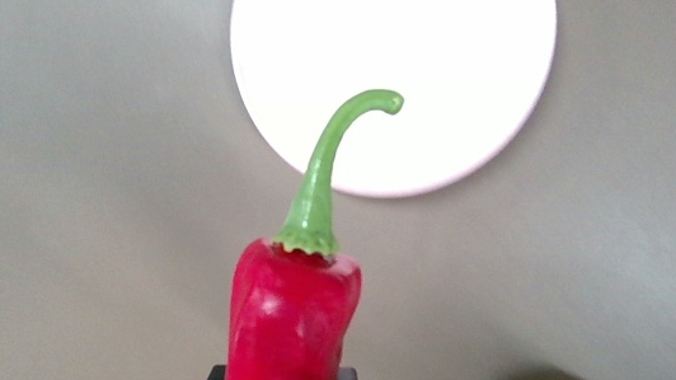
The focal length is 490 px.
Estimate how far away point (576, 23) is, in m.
0.301
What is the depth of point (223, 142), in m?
0.357
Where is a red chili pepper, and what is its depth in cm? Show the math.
Location: (283, 362)
Edges: (232, 293), (354, 315)
Span in the image = sqrt((354 - 232)^2 + (315 - 293)^2) = 124 px
Real span ≈ 3.2 cm
Distance from the camera = focal length * real span / span in the image = 490 * 3.2 / 124 = 12.6 cm
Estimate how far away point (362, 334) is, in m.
0.350
